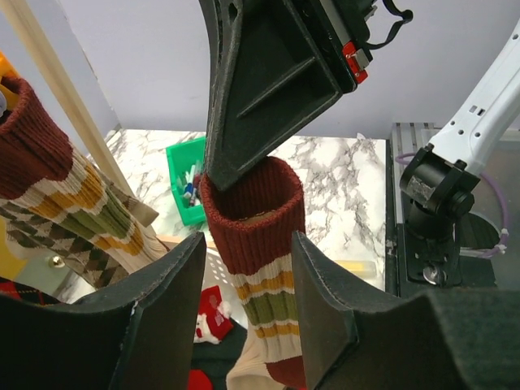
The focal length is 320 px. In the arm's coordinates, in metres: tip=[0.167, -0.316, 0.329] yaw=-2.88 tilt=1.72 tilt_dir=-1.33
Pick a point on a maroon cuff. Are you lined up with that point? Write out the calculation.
Maroon cuff: at (270, 190)
Going straight down, the gripper lands at: (248, 239)
Gap right in the image: about 0.011 m
Gap up in the image: about 0.038 m
Image right, in the arm's axes = (cos(yaw), sin(yaw)) = (cos(-2.88), sin(-2.88)) = (-0.966, -0.259)
Image up, in the arm's axes = (-sin(yaw), cos(yaw)) = (0.259, -0.966)
Move = gap right * image right + gap up * image up = 0.011 * (-0.966, -0.259) + 0.038 * (0.259, -0.966) = (-0.001, -0.040) m
New position = tip + move = (0.167, -0.316) + (-0.001, -0.040) = (0.166, -0.356) m
Distance to move = sqrt((-0.001)^2 + (-0.040)^2) = 0.040 m
Lined up (within 0.02 m)? 0.040 >= 0.02, so no
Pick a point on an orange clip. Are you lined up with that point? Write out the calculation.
Orange clip: at (11, 103)
Going straight down, the gripper lands at: (248, 239)
Gap right in the image: about -0.111 m
Gap up in the image: about 0.052 m
Image right, in the arm's axes = (cos(yaw), sin(yaw)) = (cos(-2.88), sin(-2.88)) = (-0.966, -0.259)
Image up, in the arm's axes = (-sin(yaw), cos(yaw)) = (0.259, -0.966)
Move = gap right * image right + gap up * image up = -0.111 * (-0.966, -0.259) + 0.052 * (0.259, -0.966) = (0.121, -0.021) m
New position = tip + move = (0.167, -0.316) + (0.121, -0.021) = (0.288, -0.337) m
Distance to move = sqrt(0.121^2 + (-0.021)^2) = 0.123 m
Lined up (within 0.02 m)? 0.123 >= 0.02, so no
